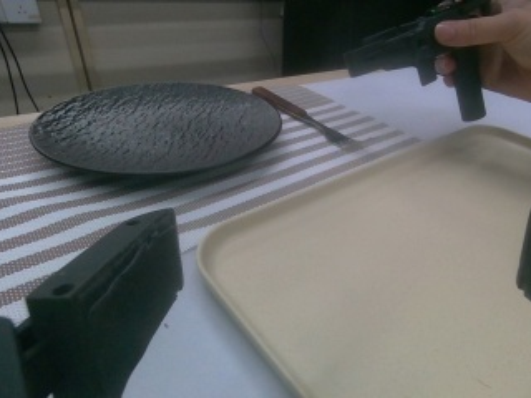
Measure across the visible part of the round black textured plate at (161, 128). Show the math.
Physical size ≈ 20.3 cm
Edge pixels: (30, 128), (279, 128)
Size in the image = 279 - 30 = 249 px
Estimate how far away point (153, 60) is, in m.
1.431
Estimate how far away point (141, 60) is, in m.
1.404
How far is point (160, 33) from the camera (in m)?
1.407
